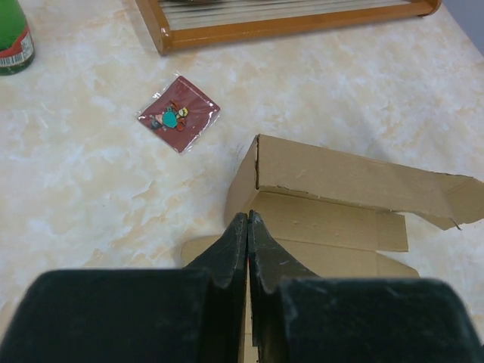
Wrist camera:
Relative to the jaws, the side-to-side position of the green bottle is 21 centimeters to the left.
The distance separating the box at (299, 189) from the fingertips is 9 centimeters.
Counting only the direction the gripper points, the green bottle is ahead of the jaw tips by 19 centimeters.
